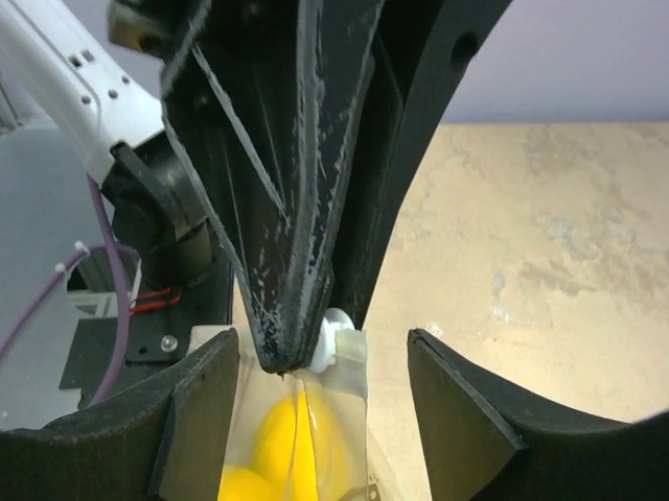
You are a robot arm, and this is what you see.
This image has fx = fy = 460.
Between the point at (118, 390) and the zip-top bag located at (343, 412), the nearer to the camera turns out to be the zip-top bag located at (343, 412).
The depth at the zipper located at (327, 342) is 10.1 centimetres.
From the viewpoint, the point at (503, 104) is farther than the point at (469, 52) by approximately 56.6 centimetres.
Comparing the point at (16, 291) with the point at (239, 245), the nearer to the camera is the point at (239, 245).
The picture puts the point at (408, 164) at a depth of 10.5 centimetres.
From the viewpoint of this photo, the point at (455, 245) is 48.3 centimetres away.
